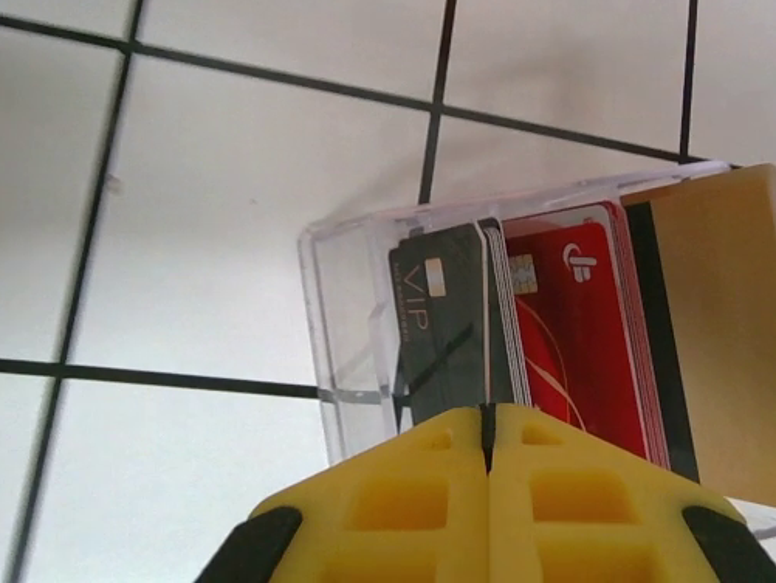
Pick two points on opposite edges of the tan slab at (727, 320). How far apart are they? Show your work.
Real size: about 8.6 cm
Endpoints: (701, 178), (762, 503)
Size in pixels = sqrt((762 - 701)^2 + (503 - 178)^2) = 331 px
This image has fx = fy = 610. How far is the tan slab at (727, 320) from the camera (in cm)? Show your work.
Depth = focal length * real size / size in pixels = 610 * 8.6 / 331 = 15.8 cm
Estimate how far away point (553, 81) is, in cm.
22.9
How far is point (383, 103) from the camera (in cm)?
21.1
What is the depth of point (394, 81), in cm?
21.3
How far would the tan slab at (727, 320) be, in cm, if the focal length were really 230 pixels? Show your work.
Depth = focal length * real size / size in pixels = 230 * 8.6 / 331 = 6.0 cm
